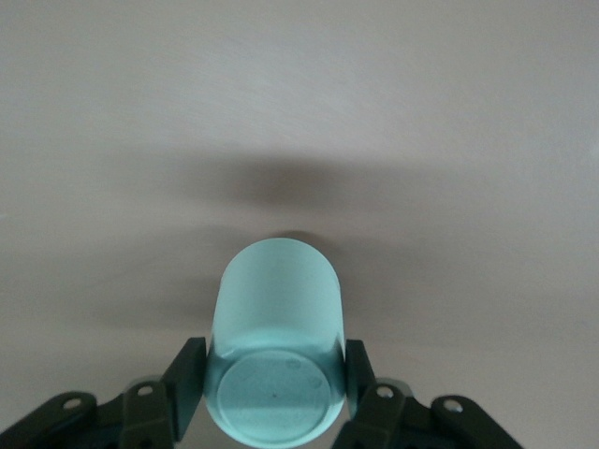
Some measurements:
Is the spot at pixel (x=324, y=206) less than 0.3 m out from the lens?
yes
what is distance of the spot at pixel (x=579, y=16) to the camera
~0.226 m
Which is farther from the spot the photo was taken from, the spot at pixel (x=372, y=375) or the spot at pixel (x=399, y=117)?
the spot at pixel (x=399, y=117)
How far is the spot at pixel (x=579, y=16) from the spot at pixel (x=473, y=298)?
~0.196 m
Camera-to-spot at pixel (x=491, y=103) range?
~0.236 m
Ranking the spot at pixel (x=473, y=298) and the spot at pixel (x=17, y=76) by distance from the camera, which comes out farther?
the spot at pixel (x=473, y=298)
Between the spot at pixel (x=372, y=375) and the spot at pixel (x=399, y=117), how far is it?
~0.171 m
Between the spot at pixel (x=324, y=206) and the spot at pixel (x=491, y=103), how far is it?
~0.129 m
